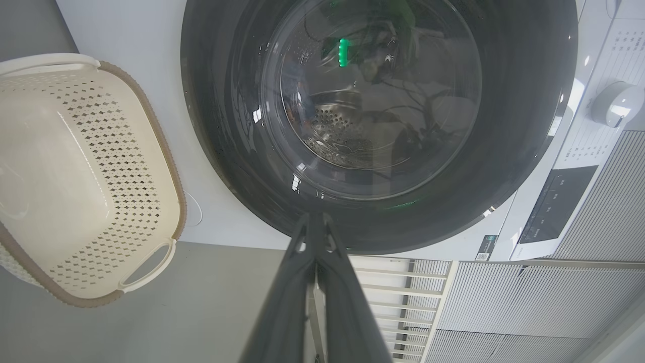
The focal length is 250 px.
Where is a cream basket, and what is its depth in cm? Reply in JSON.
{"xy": [92, 202], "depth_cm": 41.9}
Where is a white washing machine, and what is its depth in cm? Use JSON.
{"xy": [473, 89], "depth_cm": 30.3}
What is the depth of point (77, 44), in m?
0.360
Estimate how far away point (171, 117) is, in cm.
39.5
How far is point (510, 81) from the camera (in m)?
0.276
